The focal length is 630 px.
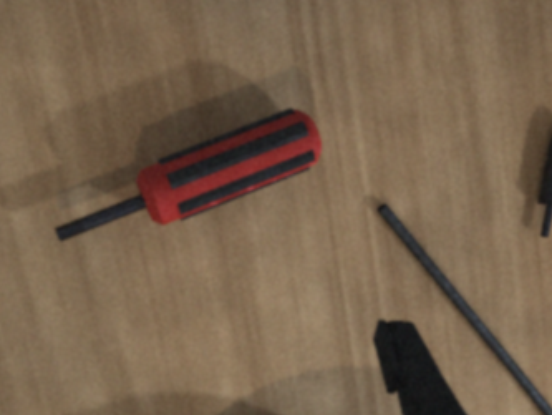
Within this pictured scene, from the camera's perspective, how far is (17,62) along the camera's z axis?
223 mm

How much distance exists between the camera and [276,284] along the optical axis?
0.260 m

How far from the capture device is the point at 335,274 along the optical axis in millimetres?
267

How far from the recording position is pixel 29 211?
9.00 inches

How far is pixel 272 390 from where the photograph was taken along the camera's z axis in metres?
0.264

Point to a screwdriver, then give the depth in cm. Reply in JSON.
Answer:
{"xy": [216, 171], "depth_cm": 22.5}

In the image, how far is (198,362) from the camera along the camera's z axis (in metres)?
0.253

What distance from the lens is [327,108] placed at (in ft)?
0.850

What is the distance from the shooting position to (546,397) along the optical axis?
30.5 cm
